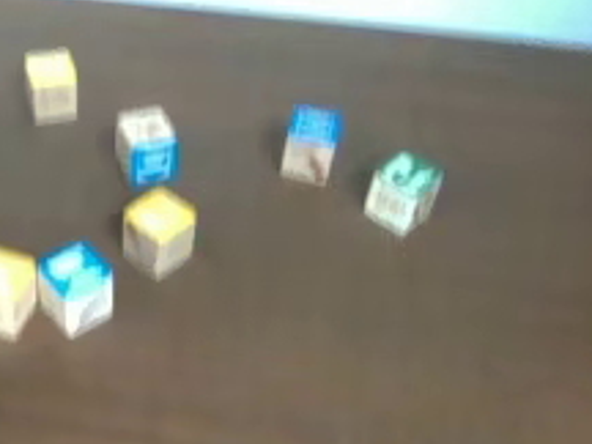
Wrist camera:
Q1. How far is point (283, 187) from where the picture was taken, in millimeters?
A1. The depth is 581 mm.

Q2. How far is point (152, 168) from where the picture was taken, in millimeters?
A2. Point (152, 168) sits about 558 mm away.

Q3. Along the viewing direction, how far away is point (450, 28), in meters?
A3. 0.744 m.

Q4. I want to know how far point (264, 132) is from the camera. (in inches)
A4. The depth is 24.3 in.

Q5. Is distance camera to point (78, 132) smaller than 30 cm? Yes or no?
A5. No

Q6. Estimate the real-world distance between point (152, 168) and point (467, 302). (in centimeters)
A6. They're about 20.3 cm apart.

